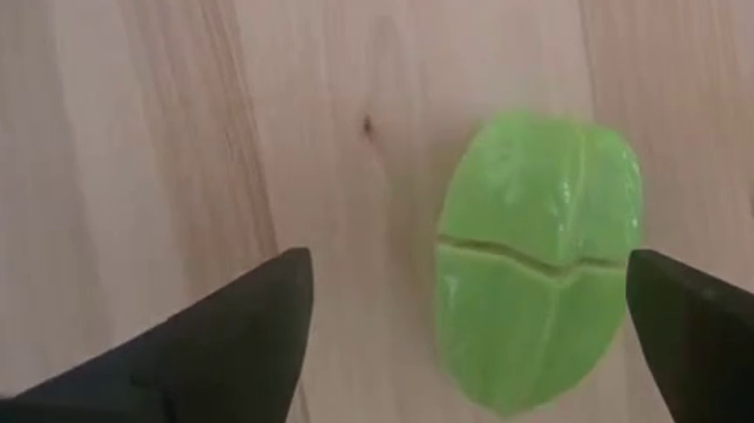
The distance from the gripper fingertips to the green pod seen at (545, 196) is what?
Approx. 2.5cm

